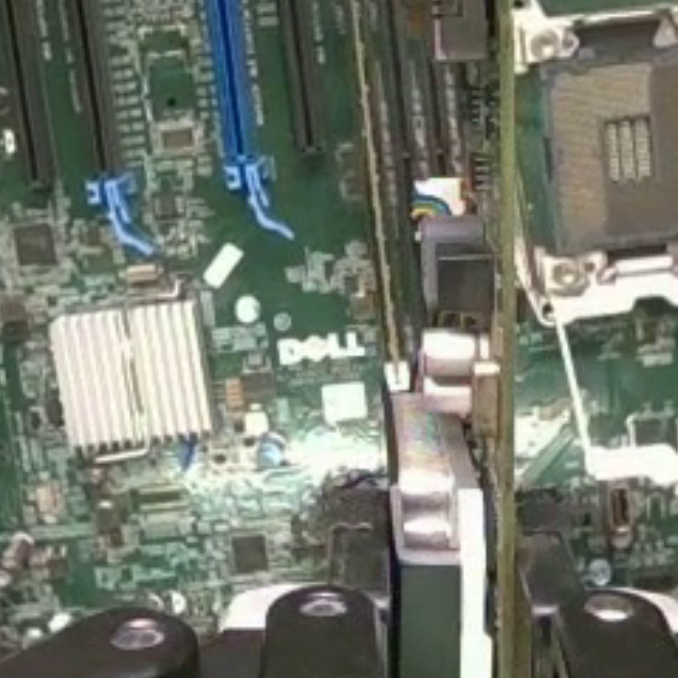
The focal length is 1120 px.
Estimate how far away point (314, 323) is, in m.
0.34
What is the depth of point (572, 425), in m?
0.35
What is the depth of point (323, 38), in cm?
32.9
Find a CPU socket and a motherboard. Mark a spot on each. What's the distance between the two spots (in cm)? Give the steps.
CPU socket: pixel (637, 111), depth ≈ 33.5 cm
Motherboard: pixel (176, 131), depth ≈ 33.3 cm
Gap in the image plane ≈ 13.8 cm
Depth gap = 33.5 - 33.3 = 0.2 cm
Total distance = sqrt(gap in the image plane^2 + depth gap^2) = sqrt(13.8^2 + 0.2^2) = 13.8 cm
